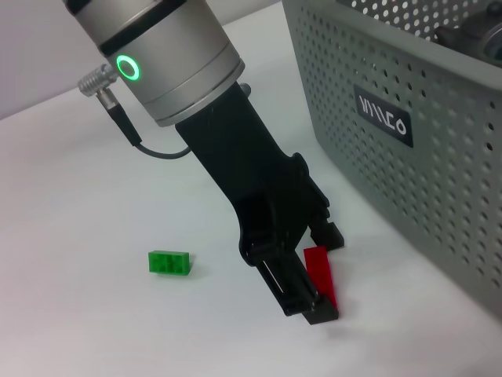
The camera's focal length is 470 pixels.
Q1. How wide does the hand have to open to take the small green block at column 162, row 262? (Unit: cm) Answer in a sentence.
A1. The true width of the small green block at column 162, row 262 is 1.7 centimetres.

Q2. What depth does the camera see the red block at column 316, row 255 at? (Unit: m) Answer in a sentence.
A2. The depth of the red block at column 316, row 255 is 0.331 metres.

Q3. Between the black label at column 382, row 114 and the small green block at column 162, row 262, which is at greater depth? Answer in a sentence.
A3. In terms of distance to the camera, between the black label at column 382, row 114 and the small green block at column 162, row 262 the larger belongs to the small green block.

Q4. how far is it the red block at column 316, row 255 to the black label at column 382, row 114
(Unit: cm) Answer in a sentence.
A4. The actual distance between the red block at column 316, row 255 and the black label at column 382, row 114 is close to 11.0 centimetres.

